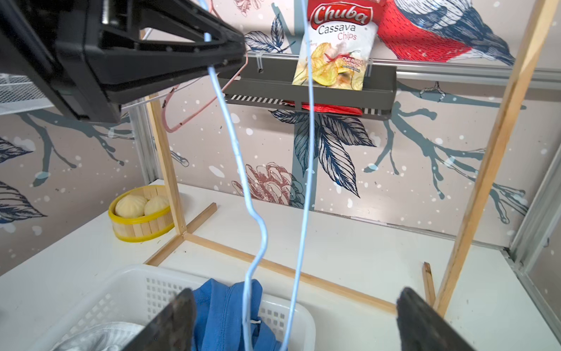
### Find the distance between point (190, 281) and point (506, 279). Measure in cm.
69.1 cm

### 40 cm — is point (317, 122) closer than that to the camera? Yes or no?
no

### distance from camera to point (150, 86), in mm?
135 mm

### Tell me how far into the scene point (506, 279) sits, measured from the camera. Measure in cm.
53.4 cm

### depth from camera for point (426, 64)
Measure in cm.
49.8 cm

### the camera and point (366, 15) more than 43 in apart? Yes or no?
no

